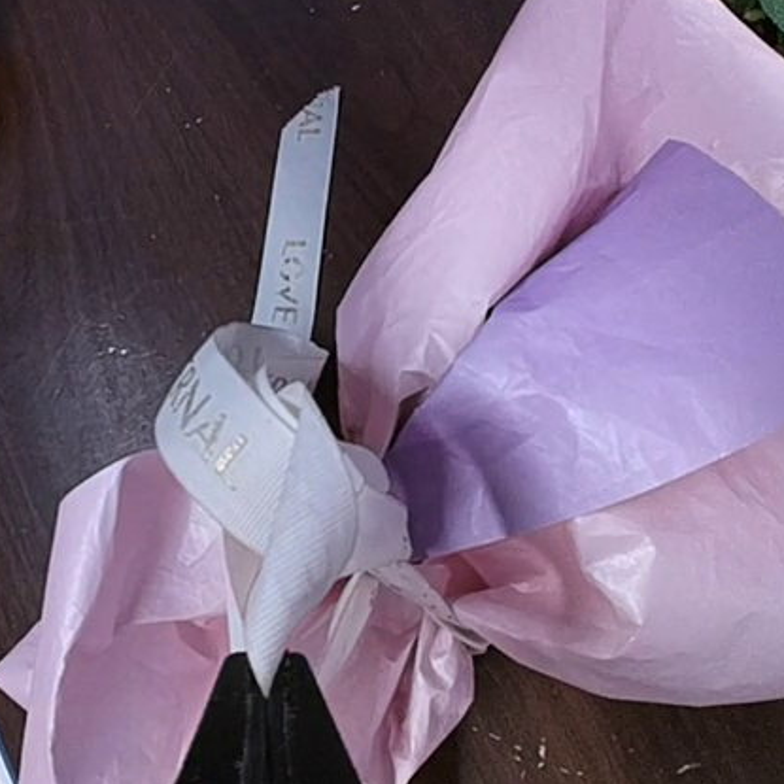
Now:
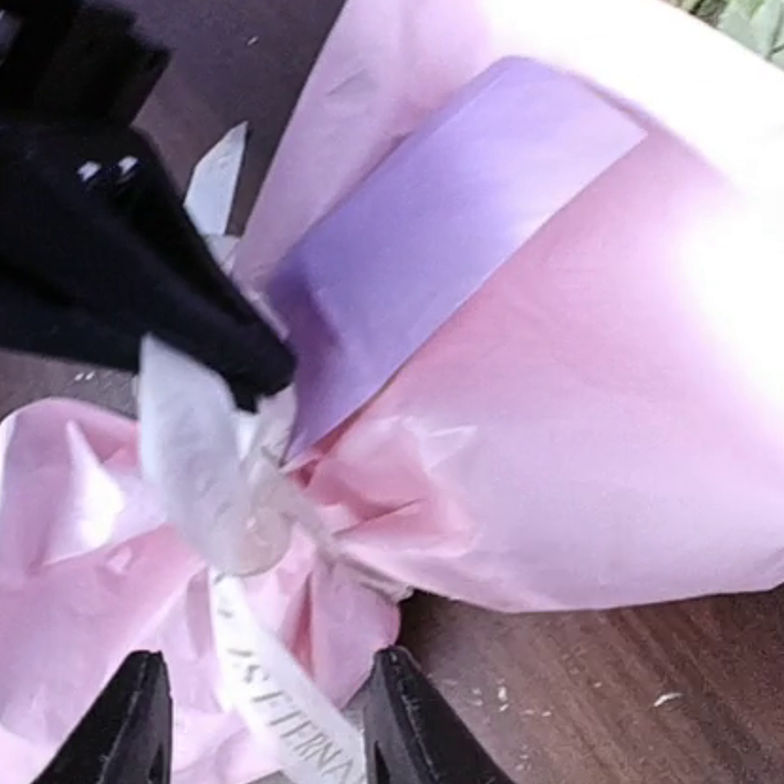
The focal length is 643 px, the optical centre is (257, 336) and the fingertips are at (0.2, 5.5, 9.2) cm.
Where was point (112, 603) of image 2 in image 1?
[191, 660]
